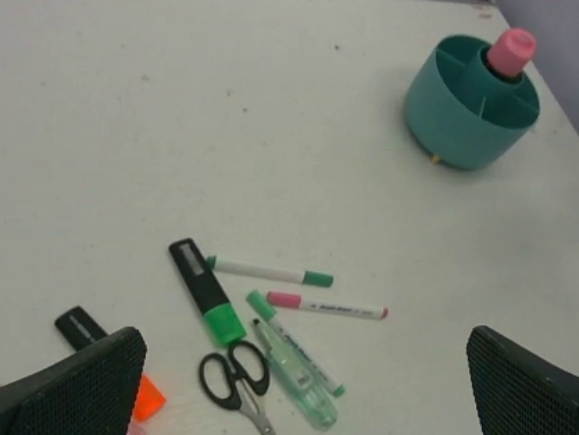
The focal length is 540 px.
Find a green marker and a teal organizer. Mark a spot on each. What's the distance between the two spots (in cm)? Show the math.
Green marker: at (295, 375), depth ≈ 46.6 cm
Teal organizer: at (467, 114), depth ≈ 59.5 cm
Gap in the image plane ≈ 32.0 cm
Depth gap = 59.5 - 46.6 = 12.9 cm
Distance = sqrt(gap in the image plane^2 + depth gap^2) = sqrt(32.0^2 + 12.9^2) = 34.5 cm
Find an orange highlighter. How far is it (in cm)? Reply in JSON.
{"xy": [75, 325], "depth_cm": 41.6}
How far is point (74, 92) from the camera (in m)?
0.53
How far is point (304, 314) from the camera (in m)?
0.51
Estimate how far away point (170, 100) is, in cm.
56.5
